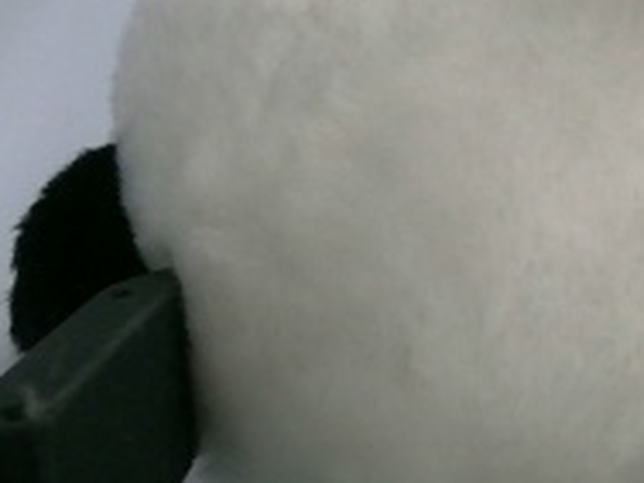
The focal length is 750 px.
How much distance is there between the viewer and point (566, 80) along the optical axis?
0.076 meters

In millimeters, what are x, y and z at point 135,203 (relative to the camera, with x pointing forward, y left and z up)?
(100, 23, 5)

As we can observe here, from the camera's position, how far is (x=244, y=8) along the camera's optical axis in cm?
8.9

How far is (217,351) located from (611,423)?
4.8cm

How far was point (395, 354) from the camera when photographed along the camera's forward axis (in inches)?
3.22

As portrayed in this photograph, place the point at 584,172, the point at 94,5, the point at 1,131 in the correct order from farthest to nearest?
the point at 94,5 → the point at 1,131 → the point at 584,172

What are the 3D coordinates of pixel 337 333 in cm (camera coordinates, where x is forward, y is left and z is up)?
(8.5, -0.2, -1.0)

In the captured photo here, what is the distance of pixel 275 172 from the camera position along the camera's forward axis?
8.6 cm

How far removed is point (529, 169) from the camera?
0.250 feet

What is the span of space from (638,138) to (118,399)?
6.0cm

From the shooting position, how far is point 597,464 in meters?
0.077

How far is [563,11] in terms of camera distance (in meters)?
0.077

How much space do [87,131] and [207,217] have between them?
0.121 m

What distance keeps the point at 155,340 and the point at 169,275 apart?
0.011 metres

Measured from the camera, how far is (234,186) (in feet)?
0.292

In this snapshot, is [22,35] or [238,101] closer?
[238,101]

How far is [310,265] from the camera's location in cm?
8.5

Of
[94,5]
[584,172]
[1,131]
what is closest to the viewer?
[584,172]

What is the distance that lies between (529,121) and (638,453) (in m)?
0.038

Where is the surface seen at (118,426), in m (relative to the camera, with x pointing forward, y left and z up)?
(0.079, 0.020, -0.019)

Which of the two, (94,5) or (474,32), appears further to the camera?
(94,5)

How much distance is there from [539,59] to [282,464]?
5.6cm

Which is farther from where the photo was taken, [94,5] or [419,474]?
[94,5]
